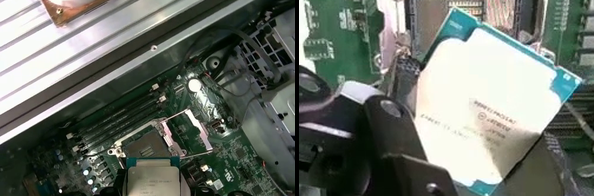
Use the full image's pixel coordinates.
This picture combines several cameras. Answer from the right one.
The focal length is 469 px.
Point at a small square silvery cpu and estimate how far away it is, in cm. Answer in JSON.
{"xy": [489, 93], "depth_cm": 14.4}
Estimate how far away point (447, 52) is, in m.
0.138
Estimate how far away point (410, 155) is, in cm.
9.9
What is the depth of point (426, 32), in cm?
25.5
